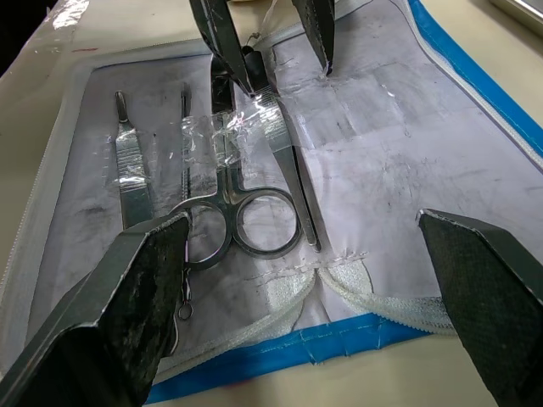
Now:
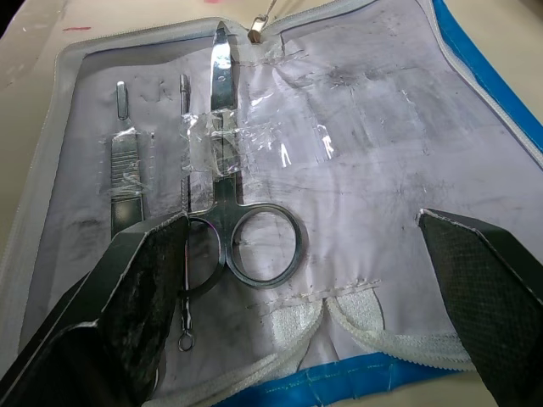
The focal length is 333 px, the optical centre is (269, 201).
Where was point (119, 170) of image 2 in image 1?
[123, 165]
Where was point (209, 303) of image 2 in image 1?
[208, 277]
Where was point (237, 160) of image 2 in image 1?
[235, 154]
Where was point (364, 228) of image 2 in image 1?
[352, 205]
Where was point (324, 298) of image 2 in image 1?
[316, 269]
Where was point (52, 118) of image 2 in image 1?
[61, 124]
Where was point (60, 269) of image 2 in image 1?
[68, 252]
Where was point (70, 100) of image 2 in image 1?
[79, 108]
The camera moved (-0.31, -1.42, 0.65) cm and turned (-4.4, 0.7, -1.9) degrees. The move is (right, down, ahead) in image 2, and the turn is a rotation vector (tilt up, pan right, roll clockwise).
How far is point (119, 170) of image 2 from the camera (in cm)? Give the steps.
In image 1: (123, 165)
Lens distortion: small
With the camera's turn undone = (123, 165) rotated by (4.4, -0.7, 1.9) degrees = (118, 134)
Parallax in y = 134 - 170 = -36 px
Pixels from centre = 134 - 201 = -67 px
Depth = (focal length · move down - pixels from centre · move ahead) / parallax = (333 · (-1.42) - (-67) · 0.65) / (-36) = (-472.86 - (-43.55)) / (-36) = -429.31 / (-36) = 11.9 cm
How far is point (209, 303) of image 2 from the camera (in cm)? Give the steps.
In image 1: (208, 277)
Lens distortion: small
With the camera's turn undone = (208, 277) rotated by (4.4, -0.7, 1.9) degrees = (203, 249)
Parallax in y = 249 - 303 = -54 px
Pixels from centre = 249 - 201 = 48 px
Depth = (focal length · move down - pixels from centre · move ahead) / parallax = (333 · (-1.42) - 48 · 0.65) / (-54) = (-472.86 - 31.2) / (-54) = -504.06 / (-54) = 9.3 cm
